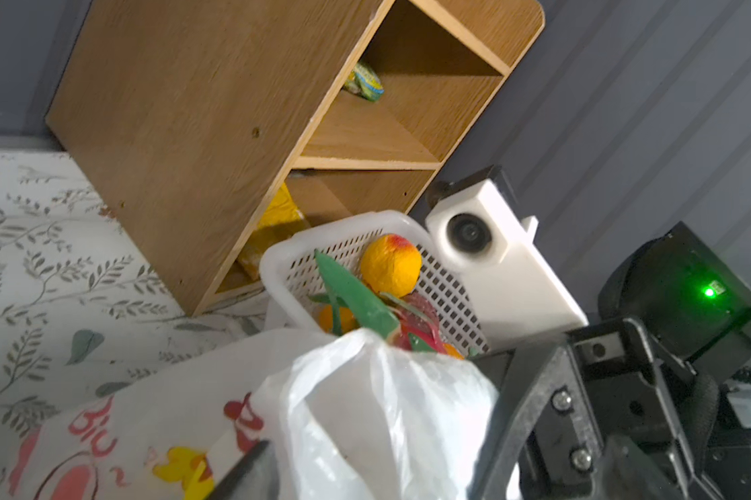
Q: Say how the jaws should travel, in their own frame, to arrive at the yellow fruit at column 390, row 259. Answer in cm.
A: 4.5 left, 17.9 down, 35.1 forward
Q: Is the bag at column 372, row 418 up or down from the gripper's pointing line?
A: down
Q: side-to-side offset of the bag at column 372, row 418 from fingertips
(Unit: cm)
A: 1.9 left
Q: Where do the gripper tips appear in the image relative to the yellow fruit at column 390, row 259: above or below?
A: below
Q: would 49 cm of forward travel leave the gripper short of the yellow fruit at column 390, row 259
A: no
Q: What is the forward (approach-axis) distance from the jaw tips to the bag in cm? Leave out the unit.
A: 3.7
